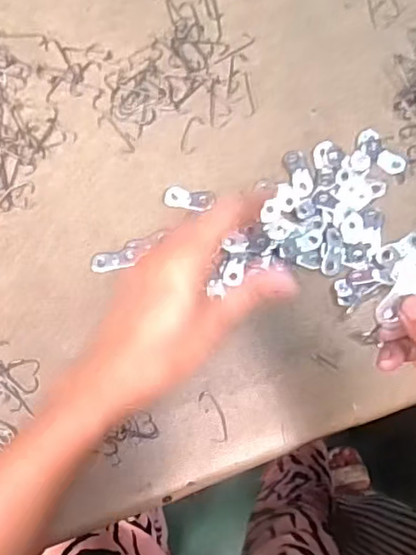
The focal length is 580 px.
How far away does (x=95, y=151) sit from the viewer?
0.491 meters

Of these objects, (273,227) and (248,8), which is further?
(248,8)

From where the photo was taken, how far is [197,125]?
1.654 feet

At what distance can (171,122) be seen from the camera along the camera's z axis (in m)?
0.504

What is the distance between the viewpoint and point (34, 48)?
516mm

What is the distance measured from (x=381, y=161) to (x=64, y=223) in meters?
0.249

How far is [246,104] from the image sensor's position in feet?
1.681

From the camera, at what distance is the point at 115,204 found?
1.567 feet

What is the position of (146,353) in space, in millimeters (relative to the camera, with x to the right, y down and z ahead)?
(-32, 39, 296)

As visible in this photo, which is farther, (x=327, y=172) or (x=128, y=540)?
(x=128, y=540)

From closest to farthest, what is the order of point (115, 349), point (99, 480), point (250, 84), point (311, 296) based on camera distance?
1. point (115, 349)
2. point (99, 480)
3. point (311, 296)
4. point (250, 84)

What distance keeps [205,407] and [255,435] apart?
4.2 centimetres

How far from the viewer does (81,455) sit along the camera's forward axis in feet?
0.944

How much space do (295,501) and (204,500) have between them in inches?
14.94

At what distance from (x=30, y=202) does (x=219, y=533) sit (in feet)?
2.948

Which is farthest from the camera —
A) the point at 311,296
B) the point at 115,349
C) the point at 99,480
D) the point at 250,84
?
the point at 250,84

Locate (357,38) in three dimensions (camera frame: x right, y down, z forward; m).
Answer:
(0.111, -0.178, 0.537)

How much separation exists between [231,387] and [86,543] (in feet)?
0.829

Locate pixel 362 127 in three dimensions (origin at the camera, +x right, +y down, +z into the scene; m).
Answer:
(0.114, -0.107, 0.511)

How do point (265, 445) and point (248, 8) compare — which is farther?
point (248, 8)

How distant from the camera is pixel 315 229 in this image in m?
0.479

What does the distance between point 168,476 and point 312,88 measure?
32.5 cm

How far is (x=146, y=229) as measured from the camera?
47.1cm
